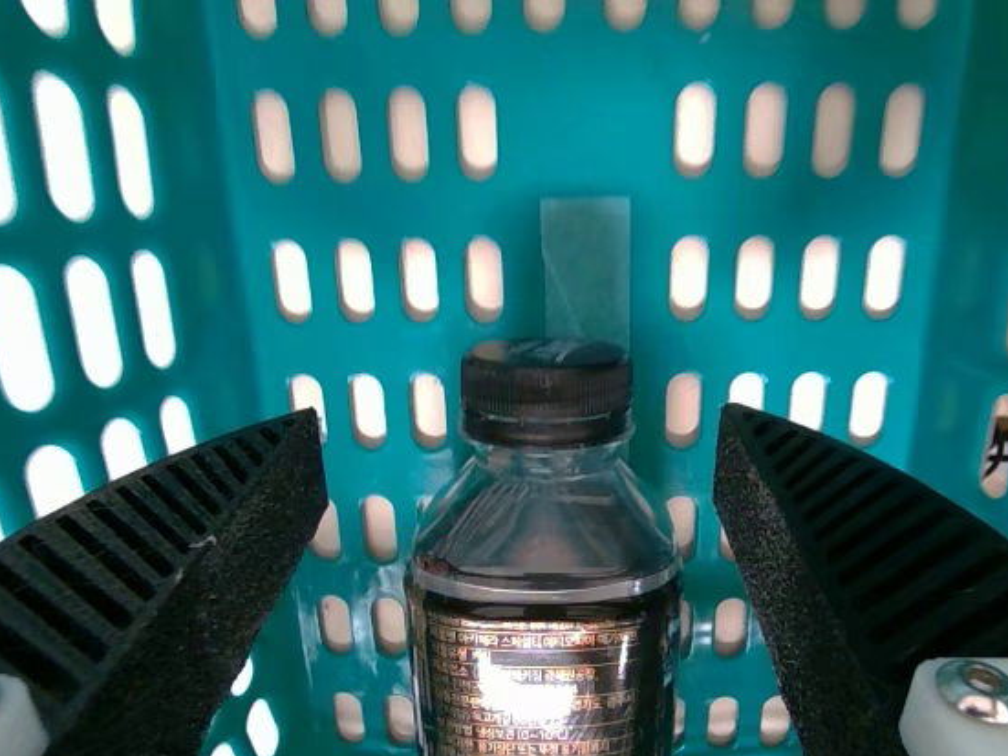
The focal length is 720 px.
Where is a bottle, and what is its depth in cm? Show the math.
Pixel: (544, 712)
Opposite edges: (407, 609), (677, 609)
Size in the image = 677 − 407 = 270 px
Actual size ≈ 6.2 cm
Distance from the camera = focal length × actual size / size in the image = 720 × 6.2 / 270 = 16.5 cm
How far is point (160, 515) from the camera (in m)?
0.10
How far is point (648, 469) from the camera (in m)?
0.22
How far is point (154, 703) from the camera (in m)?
0.08
